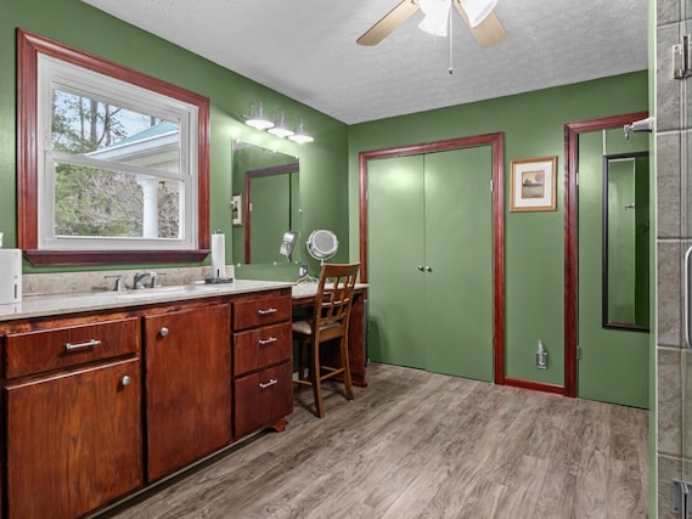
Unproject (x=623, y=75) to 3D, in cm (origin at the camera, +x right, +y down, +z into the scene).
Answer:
(198, -131, 298)

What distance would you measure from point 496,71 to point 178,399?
9.48ft

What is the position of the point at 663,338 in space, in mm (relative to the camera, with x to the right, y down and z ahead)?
(800, 199, 1051)

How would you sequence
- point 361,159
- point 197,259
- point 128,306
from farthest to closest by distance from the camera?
point 361,159
point 197,259
point 128,306

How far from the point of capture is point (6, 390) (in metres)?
1.36

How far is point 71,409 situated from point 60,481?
0.83 ft

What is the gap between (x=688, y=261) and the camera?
889 millimetres

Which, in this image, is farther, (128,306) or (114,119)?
(114,119)

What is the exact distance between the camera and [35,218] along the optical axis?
6.42 feet

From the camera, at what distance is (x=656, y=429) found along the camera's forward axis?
1.09 m

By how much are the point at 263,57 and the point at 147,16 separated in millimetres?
724

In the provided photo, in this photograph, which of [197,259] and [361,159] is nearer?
[197,259]

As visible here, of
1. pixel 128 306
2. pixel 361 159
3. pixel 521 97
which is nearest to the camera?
pixel 128 306

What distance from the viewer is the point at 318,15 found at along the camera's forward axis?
224cm

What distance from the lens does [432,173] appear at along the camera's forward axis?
147 inches

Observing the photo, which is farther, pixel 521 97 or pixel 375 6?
pixel 521 97

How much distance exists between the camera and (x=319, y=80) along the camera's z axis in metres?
3.11

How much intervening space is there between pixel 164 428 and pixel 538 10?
2767 mm

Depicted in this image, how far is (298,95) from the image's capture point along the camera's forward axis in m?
3.40

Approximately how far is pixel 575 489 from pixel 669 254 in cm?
144

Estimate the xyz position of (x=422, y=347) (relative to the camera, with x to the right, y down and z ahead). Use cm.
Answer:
(71, 81, 383)

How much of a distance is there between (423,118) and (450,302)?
5.52 ft

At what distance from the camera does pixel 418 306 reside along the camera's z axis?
151 inches
